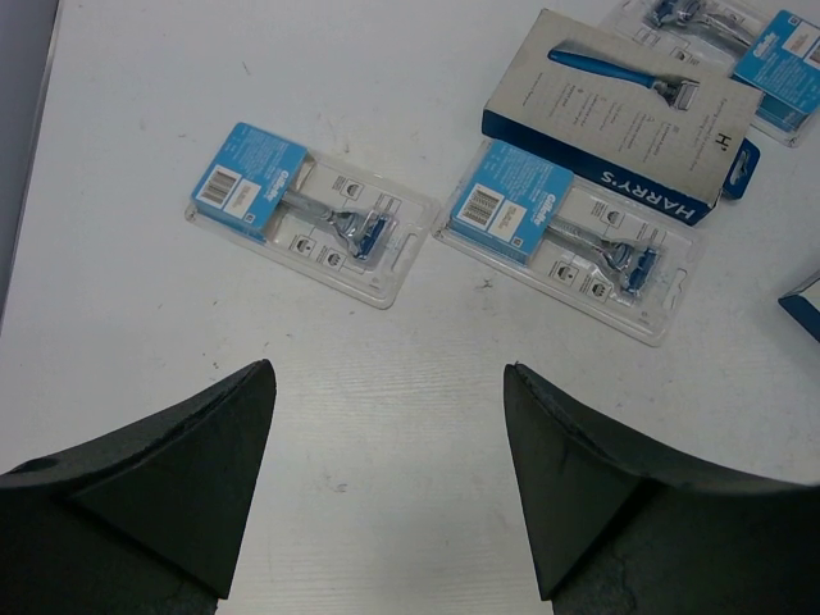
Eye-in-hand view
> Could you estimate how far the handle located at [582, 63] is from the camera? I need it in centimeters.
Approximately 40 cm.
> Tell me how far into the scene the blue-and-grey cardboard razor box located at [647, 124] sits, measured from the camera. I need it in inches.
Approximately 15 in.
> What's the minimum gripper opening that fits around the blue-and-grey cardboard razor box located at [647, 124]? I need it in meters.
Approximately 0.12 m.
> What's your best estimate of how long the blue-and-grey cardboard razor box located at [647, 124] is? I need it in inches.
Approximately 8 in.
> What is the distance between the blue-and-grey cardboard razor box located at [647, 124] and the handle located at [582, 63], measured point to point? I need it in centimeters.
Approximately 7 cm.
